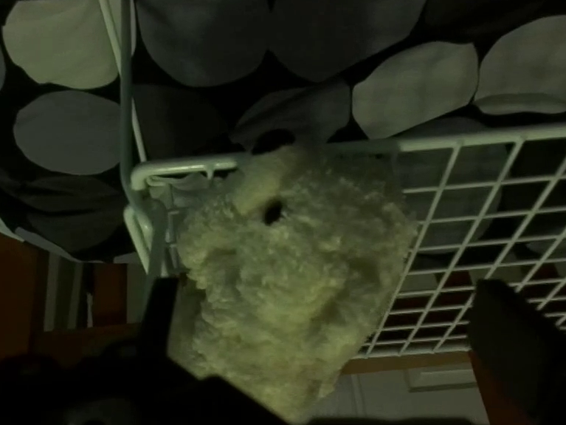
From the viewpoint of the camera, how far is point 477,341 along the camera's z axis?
0.163 metres

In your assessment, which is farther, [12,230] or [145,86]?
[12,230]

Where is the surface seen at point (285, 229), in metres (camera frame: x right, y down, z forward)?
(0.001, 0.006, 0.179)

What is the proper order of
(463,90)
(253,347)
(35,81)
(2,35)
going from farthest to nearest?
(463,90)
(35,81)
(2,35)
(253,347)

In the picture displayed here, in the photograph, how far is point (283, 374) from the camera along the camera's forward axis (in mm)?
197

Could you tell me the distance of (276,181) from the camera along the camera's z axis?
184 millimetres

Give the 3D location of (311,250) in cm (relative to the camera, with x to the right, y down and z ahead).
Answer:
(0.9, 1.2, 17.5)

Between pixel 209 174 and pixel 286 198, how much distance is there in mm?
62

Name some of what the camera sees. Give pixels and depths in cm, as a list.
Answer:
- bear plush toy (299, 285): 17.7 cm

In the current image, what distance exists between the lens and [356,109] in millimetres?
423

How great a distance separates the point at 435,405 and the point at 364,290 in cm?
138.1

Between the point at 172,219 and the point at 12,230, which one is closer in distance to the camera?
the point at 172,219

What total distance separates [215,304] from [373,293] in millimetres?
75

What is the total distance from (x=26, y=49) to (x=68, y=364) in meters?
0.342

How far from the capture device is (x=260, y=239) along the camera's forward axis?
0.186 meters

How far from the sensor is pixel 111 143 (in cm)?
44.2

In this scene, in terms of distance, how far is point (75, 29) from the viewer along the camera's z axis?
35.3 cm

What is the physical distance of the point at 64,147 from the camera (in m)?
0.433
